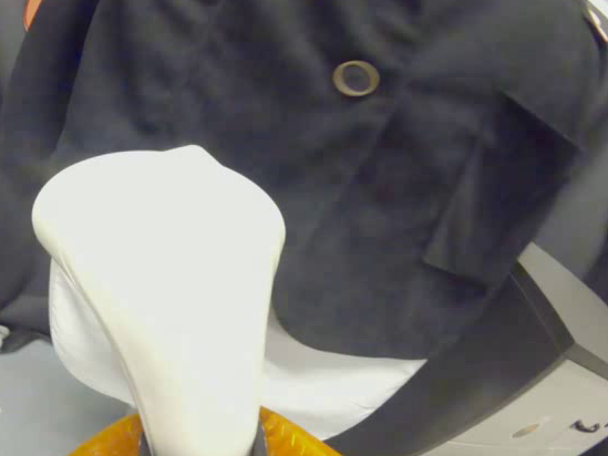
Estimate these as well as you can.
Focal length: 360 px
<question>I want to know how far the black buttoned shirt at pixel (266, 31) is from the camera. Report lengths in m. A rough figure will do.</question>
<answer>Depth: 0.18m.</answer>
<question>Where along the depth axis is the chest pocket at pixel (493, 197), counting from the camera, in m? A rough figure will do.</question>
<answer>About 0.23m from the camera.</answer>
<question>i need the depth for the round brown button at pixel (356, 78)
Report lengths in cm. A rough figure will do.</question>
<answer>The round brown button at pixel (356, 78) sits about 19cm away.</answer>
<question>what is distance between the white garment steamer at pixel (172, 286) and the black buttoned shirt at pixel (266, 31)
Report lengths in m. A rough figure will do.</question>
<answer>It comes to 0.17m.</answer>
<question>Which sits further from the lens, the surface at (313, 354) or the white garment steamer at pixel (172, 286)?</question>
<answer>The surface at (313, 354) lies farther out.</answer>
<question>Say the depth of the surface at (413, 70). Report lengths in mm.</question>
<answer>It's 188mm away.</answer>
